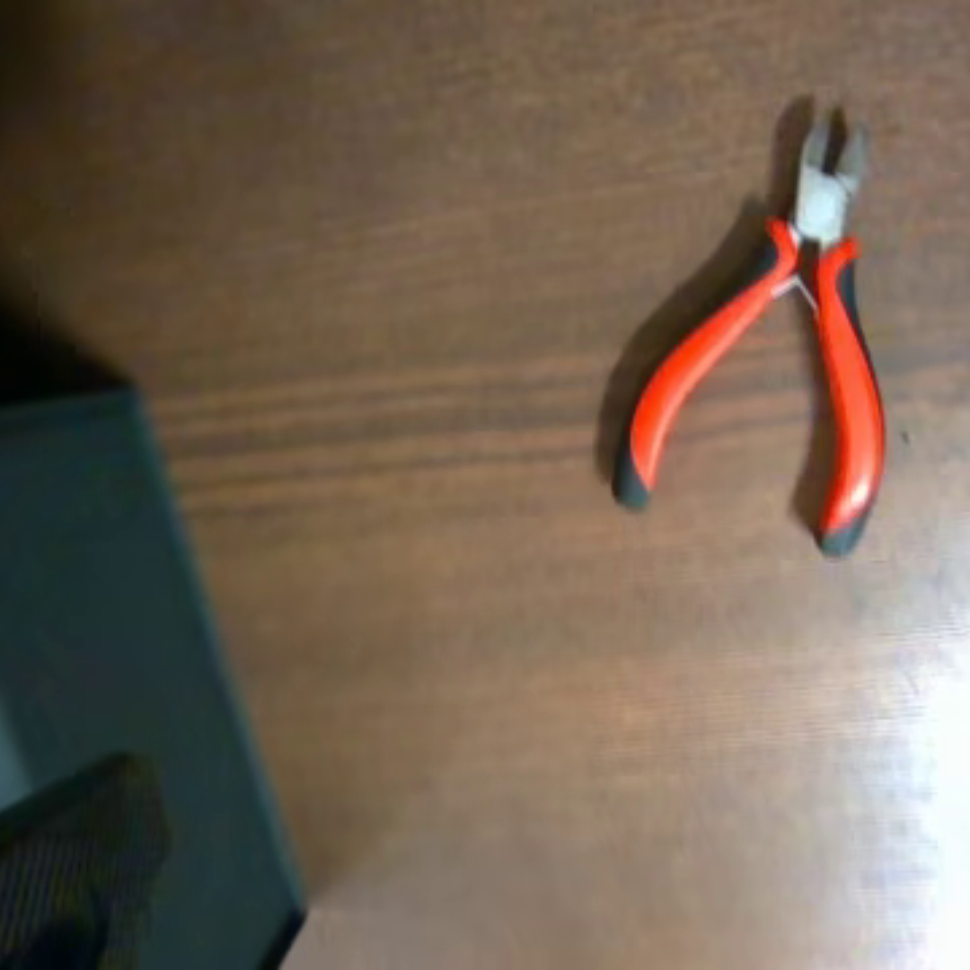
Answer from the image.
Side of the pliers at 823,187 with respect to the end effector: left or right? right
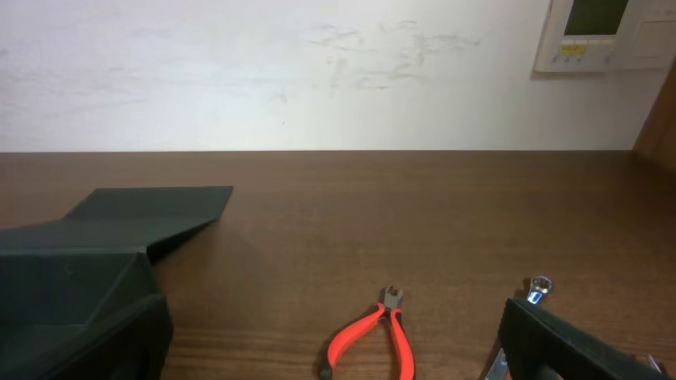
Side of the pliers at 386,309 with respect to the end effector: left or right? right
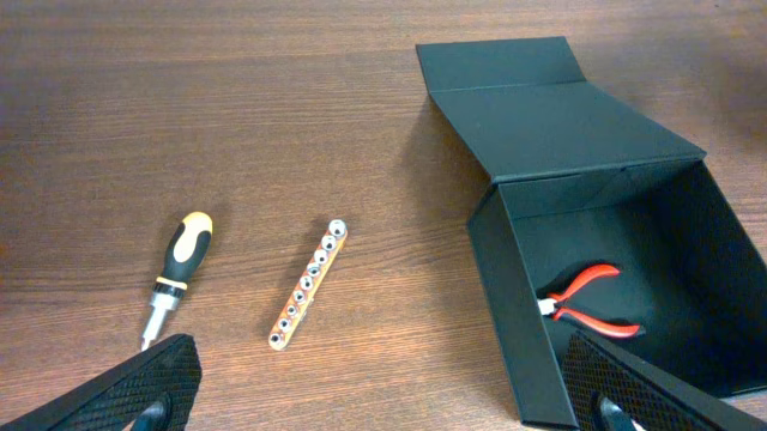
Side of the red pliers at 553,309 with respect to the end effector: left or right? right
